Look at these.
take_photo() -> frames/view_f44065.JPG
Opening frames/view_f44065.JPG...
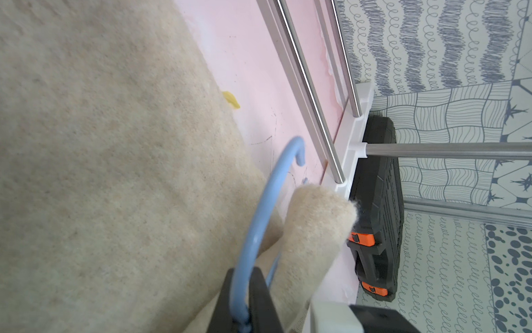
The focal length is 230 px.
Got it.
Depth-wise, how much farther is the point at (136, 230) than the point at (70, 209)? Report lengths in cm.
2.1
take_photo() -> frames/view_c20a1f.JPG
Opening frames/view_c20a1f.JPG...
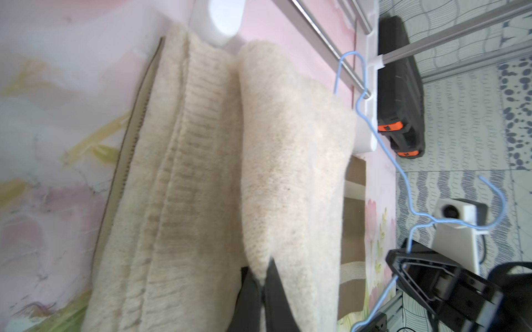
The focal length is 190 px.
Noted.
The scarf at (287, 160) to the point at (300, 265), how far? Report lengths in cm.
5.2
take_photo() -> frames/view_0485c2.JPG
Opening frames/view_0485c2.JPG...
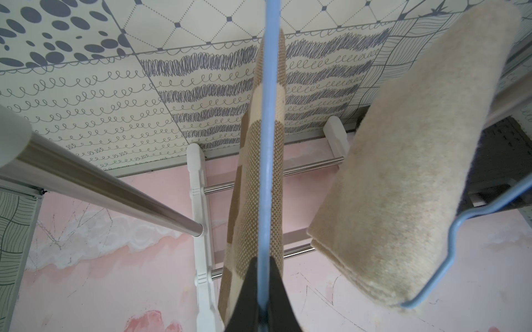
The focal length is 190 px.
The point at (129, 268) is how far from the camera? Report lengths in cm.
38.0
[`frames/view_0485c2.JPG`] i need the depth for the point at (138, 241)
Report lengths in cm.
40.2
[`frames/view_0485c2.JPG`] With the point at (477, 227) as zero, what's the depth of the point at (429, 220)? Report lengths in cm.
-26.9
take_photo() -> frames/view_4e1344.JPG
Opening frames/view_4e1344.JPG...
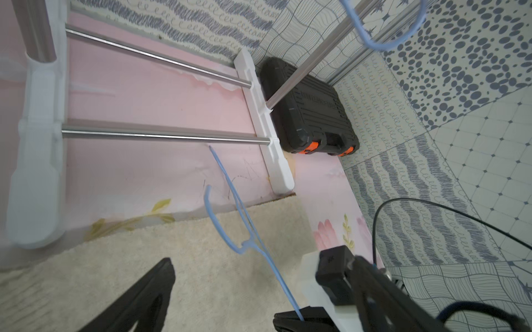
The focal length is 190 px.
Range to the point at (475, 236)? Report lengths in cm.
50.0
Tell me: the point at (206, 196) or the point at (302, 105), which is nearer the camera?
point at (206, 196)
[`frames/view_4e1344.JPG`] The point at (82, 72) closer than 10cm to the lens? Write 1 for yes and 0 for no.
0
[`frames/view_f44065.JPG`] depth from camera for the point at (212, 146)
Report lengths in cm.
15.7
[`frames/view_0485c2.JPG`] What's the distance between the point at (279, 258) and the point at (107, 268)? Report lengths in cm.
45.5
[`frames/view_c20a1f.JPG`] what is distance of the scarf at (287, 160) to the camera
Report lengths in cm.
10.1
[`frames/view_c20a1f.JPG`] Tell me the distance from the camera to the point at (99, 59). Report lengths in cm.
13.5
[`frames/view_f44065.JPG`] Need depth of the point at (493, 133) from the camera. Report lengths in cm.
53.1
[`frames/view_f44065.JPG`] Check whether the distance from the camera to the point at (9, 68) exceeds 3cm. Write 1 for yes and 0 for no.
1
